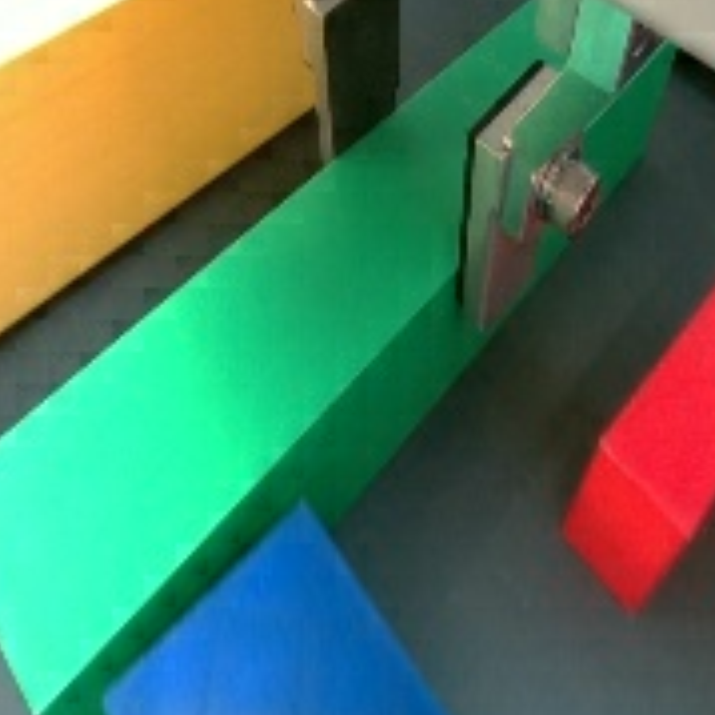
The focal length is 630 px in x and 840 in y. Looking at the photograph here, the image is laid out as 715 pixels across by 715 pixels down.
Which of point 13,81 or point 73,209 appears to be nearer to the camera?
point 13,81

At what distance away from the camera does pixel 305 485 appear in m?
0.134

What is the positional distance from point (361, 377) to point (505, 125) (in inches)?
1.86

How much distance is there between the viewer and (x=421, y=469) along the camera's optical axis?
0.492 ft

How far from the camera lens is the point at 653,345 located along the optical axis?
16.7 cm

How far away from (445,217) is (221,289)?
0.054 meters

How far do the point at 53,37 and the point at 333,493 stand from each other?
98 mm

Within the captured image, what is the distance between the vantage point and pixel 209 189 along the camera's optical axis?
19.3 cm

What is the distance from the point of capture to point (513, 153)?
116 mm

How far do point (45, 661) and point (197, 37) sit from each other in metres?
0.117

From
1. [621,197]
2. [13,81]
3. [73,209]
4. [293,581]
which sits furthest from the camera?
[621,197]

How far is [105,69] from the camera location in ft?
0.493

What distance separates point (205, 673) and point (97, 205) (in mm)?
109

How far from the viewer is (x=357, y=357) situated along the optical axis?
0.429 feet

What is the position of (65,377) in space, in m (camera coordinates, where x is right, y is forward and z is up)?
(-0.074, 0.161, -0.004)

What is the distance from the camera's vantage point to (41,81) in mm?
142

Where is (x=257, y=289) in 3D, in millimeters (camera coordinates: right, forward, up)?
(-22, 139, 11)

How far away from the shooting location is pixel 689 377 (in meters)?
0.126

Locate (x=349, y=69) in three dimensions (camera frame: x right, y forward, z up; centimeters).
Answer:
(-0.2, 15.0, 5.2)

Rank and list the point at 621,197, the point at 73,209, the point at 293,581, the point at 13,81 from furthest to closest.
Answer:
1. the point at 621,197
2. the point at 73,209
3. the point at 13,81
4. the point at 293,581

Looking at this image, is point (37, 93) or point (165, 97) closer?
point (37, 93)

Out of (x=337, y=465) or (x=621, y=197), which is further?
(x=621, y=197)

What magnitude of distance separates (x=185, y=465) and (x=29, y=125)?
7.4cm
